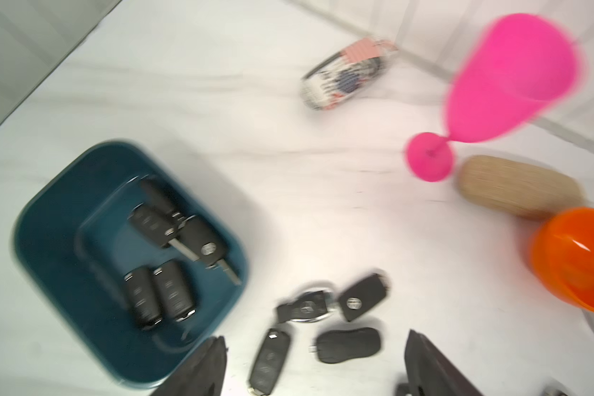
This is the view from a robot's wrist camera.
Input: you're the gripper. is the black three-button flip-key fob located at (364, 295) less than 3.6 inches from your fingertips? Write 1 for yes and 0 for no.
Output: 0
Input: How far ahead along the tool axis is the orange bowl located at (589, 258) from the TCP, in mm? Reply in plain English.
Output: Ignoring sideways offset, the orange bowl located at (589, 258) is ahead of the fingertips along the gripper's axis by 192 millimeters.
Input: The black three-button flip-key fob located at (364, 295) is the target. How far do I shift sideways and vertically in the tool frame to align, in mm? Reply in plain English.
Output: Aligning the claw with the black three-button flip-key fob located at (364, 295) in the tool frame takes 61 millimeters right and 129 millimeters down.
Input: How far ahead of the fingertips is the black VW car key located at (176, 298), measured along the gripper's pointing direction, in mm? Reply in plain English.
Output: The approach depth from the fingertips to the black VW car key located at (176, 298) is about 147 millimeters.
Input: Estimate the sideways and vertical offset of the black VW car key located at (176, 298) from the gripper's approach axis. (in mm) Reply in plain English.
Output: In the gripper's frame, pointing the fingers straight at the black VW car key located at (176, 298) calls for a shift of 162 millimeters left and 122 millimeters down.
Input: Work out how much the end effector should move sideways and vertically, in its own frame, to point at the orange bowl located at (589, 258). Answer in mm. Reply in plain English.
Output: The alignment correction needed for the orange bowl located at (589, 258) in gripper coordinates is 354 millimeters right and 98 millimeters down.
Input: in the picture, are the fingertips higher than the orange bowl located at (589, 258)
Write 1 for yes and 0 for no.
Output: 0.
